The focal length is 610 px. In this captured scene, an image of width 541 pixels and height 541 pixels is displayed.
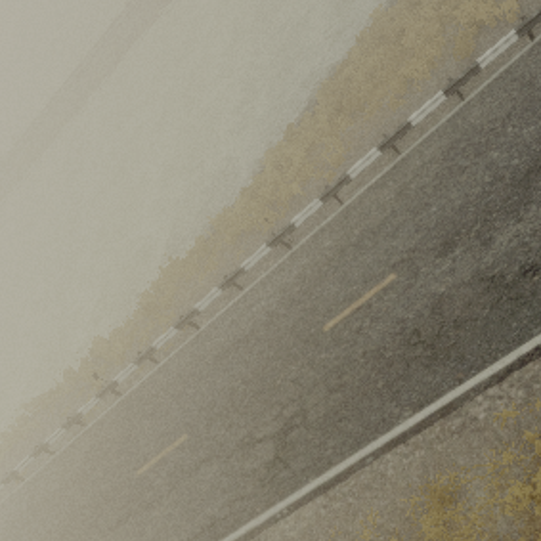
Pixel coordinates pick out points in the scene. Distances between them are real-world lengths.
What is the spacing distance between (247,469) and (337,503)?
2.89 meters

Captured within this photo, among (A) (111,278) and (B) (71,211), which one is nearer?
(A) (111,278)

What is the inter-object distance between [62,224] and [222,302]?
20845mm

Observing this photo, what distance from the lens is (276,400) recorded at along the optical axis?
602 inches

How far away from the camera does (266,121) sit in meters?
24.9

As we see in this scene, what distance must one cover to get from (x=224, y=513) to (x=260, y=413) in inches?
104

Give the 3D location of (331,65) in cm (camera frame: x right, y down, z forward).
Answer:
(218, -710, 2332)

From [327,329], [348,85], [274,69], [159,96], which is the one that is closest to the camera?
[327,329]

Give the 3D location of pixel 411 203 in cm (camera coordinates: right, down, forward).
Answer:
(353, -155, 1574)

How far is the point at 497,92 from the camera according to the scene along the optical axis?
1582cm

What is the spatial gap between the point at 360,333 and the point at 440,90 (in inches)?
255

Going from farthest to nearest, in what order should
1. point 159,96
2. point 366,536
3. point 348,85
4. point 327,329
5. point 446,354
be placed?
point 159,96 > point 348,85 > point 327,329 > point 446,354 > point 366,536

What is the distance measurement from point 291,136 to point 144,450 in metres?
11.6

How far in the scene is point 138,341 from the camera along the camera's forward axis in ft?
72.2

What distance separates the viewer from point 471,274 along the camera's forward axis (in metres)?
13.3

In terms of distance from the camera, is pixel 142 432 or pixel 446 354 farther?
pixel 142 432

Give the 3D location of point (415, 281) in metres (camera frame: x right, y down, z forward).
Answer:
(3.34, 0.35, 14.21)

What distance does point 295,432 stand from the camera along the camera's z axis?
1429cm

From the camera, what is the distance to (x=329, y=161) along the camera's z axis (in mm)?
19337

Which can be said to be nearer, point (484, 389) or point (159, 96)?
point (484, 389)

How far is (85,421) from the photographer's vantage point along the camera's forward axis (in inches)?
860

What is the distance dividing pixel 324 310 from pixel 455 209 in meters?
3.99

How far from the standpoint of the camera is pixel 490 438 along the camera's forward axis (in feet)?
36.8
